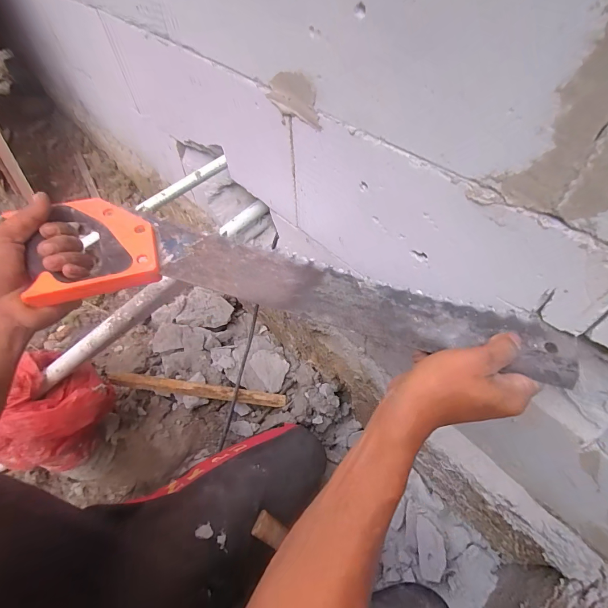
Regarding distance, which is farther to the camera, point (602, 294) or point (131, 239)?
point (131, 239)

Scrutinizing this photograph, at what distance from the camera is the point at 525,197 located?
268mm

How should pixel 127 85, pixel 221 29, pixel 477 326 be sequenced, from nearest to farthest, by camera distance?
1. pixel 477 326
2. pixel 221 29
3. pixel 127 85

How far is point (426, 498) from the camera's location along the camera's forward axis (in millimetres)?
680

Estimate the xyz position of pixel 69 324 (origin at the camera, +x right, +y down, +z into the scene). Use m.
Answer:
(-0.680, 0.059, 0.989)

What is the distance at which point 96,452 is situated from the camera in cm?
73.0

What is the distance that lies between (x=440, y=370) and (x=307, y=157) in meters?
0.32

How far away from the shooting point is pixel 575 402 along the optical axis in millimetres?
365

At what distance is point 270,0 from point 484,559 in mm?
978

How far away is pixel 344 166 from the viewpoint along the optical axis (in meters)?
0.41

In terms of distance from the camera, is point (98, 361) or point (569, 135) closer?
point (569, 135)

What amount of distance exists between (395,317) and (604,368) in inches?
7.93

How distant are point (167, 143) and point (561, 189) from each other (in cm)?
82.9

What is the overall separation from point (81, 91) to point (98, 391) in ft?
3.45

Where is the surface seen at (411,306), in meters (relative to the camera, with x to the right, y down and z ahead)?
(0.104, 0.002, 0.330)

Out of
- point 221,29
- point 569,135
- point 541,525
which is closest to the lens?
point 569,135

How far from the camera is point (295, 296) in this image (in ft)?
1.11

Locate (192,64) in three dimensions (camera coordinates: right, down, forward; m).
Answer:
(-0.172, -0.368, 0.524)

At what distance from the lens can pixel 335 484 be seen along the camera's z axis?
0.955 feet

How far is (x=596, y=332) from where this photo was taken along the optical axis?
28.4 cm

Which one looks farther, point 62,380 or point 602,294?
point 62,380

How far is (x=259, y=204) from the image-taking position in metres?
0.73

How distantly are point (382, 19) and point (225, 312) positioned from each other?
0.76m
